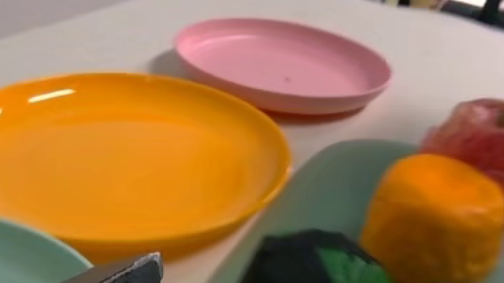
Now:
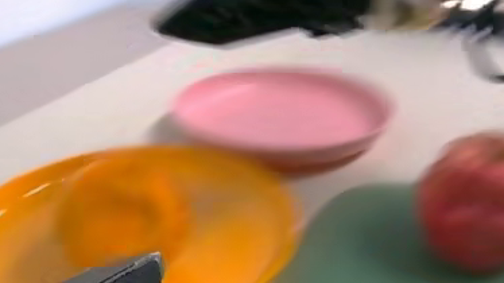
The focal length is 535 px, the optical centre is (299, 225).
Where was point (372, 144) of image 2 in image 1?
[369, 105]
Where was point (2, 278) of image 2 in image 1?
out of view
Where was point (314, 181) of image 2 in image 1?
[311, 129]
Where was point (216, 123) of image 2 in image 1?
[215, 64]
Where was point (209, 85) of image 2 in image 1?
[211, 28]
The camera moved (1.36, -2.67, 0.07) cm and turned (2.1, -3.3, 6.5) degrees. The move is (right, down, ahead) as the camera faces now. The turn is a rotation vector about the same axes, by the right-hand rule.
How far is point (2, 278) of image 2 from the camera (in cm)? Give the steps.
Same point in image 1: out of view, so can't triangulate
Depth by eye ~ 29.5 cm
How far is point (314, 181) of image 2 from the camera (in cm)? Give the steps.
Same point in image 1: (311, 129)
Lens distortion: small
Without the rotation = (311, 129) rotated by (-2.1, 3.3, -6.5) degrees = (332, 146)
Parallax in y = 146 - 181 = -35 px
Pixels from centre = 146 - 225 = -79 px
Depth = (focal length * move down - pixels from centre * move ahead) / parallax = (535 * (-2.67) - (-79) * 0.07) / (-35) = (-1428.45 - (-5.53)) / (-35) = -1422.92 / (-35) = 40.7 cm
